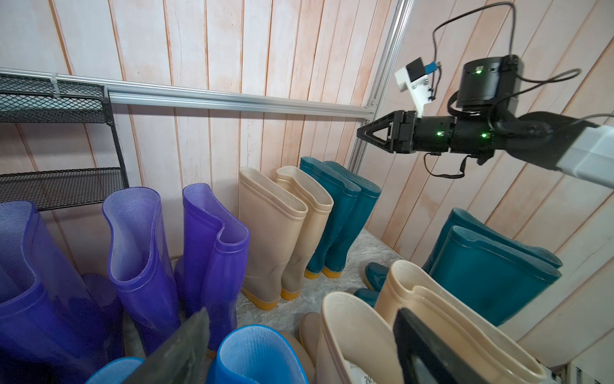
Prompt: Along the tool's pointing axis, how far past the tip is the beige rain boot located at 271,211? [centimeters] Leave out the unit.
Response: 25.6

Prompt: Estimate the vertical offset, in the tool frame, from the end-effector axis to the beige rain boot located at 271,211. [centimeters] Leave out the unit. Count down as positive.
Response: 10.0

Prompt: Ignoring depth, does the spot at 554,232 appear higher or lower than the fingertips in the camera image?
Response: higher

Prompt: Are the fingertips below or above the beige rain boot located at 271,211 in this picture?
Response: below

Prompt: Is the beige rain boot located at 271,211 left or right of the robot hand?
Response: left

